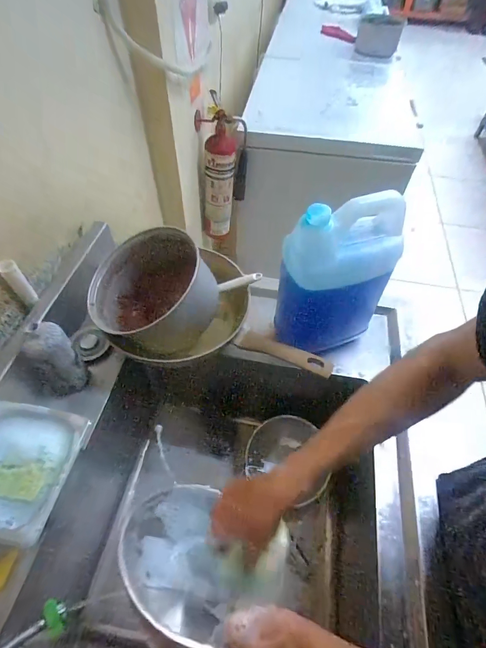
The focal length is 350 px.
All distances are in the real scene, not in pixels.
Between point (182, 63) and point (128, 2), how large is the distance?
25.8cm

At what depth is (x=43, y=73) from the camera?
836 millimetres

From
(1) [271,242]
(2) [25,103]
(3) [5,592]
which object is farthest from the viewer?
(1) [271,242]

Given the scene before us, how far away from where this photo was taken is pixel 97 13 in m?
0.75

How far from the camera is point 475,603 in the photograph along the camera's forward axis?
1.320ft

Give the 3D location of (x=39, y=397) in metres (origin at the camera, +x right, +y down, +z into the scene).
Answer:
(-0.380, 0.137, 0.655)

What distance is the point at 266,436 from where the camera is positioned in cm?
88.3

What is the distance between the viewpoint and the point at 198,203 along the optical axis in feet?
4.48

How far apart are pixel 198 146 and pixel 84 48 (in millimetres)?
499

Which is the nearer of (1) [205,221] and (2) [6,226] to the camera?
(2) [6,226]

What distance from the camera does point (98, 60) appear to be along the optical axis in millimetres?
838

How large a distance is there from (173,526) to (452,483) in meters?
0.43

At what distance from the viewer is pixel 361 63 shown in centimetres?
176.1

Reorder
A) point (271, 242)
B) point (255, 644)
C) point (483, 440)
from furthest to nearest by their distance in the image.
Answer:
point (271, 242) → point (483, 440) → point (255, 644)

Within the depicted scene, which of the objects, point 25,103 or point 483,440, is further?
point 25,103

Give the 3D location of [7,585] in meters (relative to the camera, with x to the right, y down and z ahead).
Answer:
(-0.334, 0.370, 0.497)

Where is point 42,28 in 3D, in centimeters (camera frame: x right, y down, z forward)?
(-44.1, -65.0, 76.9)

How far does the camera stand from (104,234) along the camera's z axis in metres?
0.80

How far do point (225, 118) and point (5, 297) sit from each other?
1.00 meters

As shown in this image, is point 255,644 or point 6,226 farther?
point 6,226

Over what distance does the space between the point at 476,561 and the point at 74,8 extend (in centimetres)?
120.1

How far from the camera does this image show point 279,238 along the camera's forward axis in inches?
66.07

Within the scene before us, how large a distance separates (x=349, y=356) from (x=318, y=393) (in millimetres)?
139
